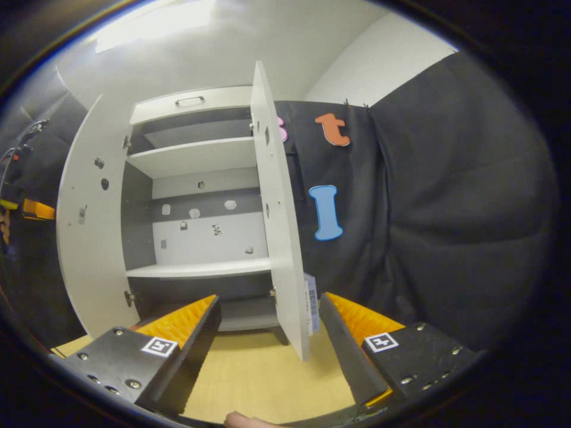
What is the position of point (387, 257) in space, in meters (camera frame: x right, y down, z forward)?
(0.614, 0.284, 0.998)

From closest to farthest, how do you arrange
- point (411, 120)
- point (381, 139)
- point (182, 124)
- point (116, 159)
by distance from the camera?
point (116, 159) → point (182, 124) → point (411, 120) → point (381, 139)

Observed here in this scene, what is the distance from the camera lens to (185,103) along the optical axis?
21.09 inches

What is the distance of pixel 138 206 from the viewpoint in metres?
0.569

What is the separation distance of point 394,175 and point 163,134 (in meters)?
1.200

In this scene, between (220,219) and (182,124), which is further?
(220,219)

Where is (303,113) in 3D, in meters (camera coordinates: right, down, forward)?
(0.124, -0.715, 1.040)

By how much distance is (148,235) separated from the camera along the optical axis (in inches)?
25.00

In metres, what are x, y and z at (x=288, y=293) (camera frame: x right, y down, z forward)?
(0.009, 0.168, 0.328)

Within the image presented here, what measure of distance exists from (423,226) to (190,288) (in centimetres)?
116.4

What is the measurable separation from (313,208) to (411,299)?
0.851m

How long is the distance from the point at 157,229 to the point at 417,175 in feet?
4.248

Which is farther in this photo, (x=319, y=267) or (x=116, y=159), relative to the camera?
(x=319, y=267)

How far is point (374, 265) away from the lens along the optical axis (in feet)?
3.243

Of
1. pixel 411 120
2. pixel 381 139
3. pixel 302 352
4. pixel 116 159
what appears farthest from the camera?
pixel 381 139

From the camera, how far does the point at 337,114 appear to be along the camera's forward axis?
106.8 centimetres

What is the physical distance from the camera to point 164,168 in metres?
0.642

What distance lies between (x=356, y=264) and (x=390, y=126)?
0.960 metres

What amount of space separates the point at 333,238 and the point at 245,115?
0.778 metres

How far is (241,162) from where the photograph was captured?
766 mm

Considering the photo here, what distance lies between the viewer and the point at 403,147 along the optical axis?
2.848ft

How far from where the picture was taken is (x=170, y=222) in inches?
28.50

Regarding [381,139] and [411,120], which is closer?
[411,120]
